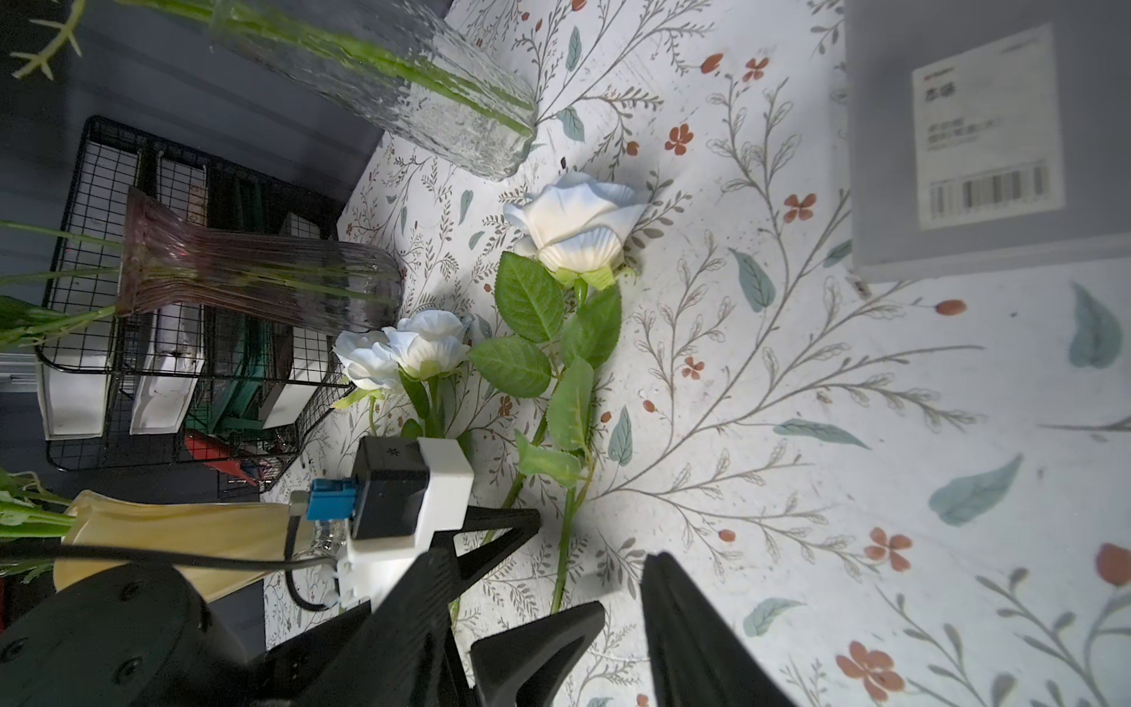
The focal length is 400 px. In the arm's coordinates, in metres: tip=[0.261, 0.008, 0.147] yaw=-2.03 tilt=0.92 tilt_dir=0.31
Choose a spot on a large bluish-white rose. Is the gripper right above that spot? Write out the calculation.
Large bluish-white rose: at (579, 219)
Spot straight below the gripper: (550, 572)
Offset right in the image ≈ -0.056 m, ignoring height (the point only appears right of the landing spot because of the viewpoint)
Offset up in the image ≈ 0.132 m
Image right, in the arm's axes = (cos(yaw), sin(yaw)) = (cos(-2.03), sin(-2.03)) = (-0.443, -0.896)
Image up, in the arm's axes = (-sin(yaw), cos(yaw)) = (0.896, -0.443)
Move = offset right × image right + offset up × image up = -0.056 × (-0.443, -0.896) + 0.132 × (0.896, -0.443) = (0.143, -0.008) m
Goal = tip + move = (0.261, 0.008) + (0.143, -0.008) = (0.404, 0.000) m
Distance to move = √(0.143² + (-0.008)²) = 0.143 m
Lined up (within 0.02 m)? 0.143 ≥ 0.02, so no
